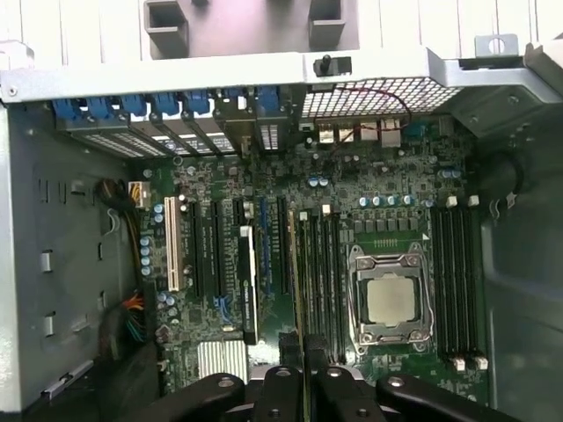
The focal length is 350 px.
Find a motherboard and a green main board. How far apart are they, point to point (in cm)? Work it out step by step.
Motherboard: at (327, 251), depth ~ 32.5 cm
Green main board: at (361, 170), depth ~ 32.8 cm
Gap across the image ~ 8.2 cm
Depth gap = 32.8 - 32.5 = 0.3 cm
Total distance = sqrt(gap across the image**2 + depth gap**2) = sqrt(8.2**2 + 0.3**2) = 8.2 cm
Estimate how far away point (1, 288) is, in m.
0.18
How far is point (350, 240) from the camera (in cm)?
32.7
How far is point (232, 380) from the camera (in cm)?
10.7
